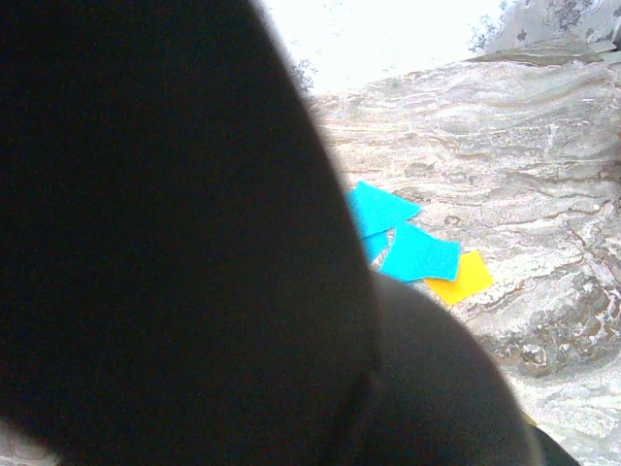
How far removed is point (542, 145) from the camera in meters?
0.394

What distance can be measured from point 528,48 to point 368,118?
23.8cm

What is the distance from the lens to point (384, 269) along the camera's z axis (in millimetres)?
346

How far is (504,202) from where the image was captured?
36.2 centimetres

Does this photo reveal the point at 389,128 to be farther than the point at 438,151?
Yes

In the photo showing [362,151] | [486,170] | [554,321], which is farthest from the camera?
[362,151]

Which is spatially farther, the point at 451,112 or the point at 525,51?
the point at 525,51

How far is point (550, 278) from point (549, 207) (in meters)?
0.077

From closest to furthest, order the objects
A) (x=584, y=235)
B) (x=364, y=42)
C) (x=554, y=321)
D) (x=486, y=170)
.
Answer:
1. (x=554, y=321)
2. (x=584, y=235)
3. (x=486, y=170)
4. (x=364, y=42)

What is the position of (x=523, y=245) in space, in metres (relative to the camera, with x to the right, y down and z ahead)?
(0.186, 0.010, 0.331)

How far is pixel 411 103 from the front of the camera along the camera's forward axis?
484mm

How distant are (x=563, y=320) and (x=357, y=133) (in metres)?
0.298

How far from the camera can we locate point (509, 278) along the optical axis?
316 millimetres

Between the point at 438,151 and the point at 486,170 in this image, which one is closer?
the point at 486,170

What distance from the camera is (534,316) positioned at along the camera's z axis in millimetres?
293

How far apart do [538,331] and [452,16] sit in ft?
1.293

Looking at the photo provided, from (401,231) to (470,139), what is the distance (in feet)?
0.489

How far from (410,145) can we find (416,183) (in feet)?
0.200

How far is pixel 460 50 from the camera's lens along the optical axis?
506mm

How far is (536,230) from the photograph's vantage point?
0.337 meters

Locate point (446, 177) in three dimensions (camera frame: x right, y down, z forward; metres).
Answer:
(0.142, -0.059, 0.398)

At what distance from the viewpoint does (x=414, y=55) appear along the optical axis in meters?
0.509

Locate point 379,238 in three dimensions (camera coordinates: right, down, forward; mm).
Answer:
(66, 5, 368)
